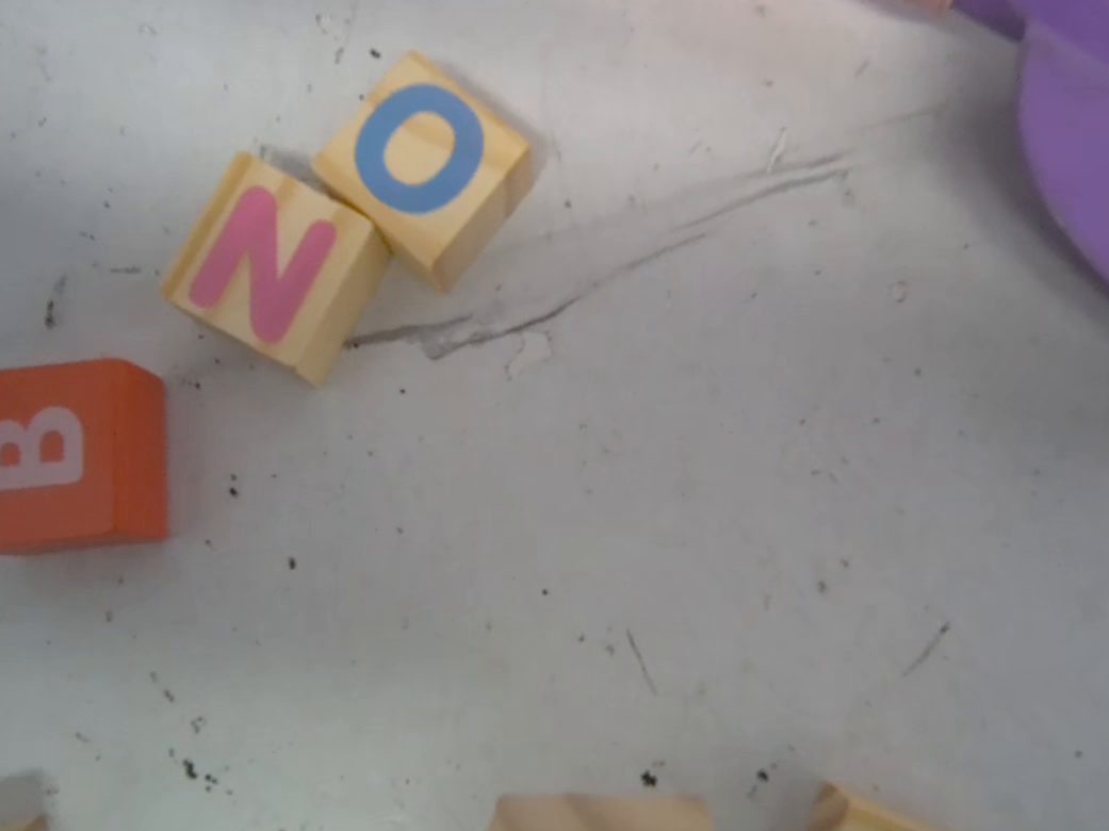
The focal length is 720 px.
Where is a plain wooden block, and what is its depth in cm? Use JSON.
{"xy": [424, 163], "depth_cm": 13.5}
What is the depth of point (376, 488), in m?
0.141
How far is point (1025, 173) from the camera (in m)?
0.153
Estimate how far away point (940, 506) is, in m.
0.143
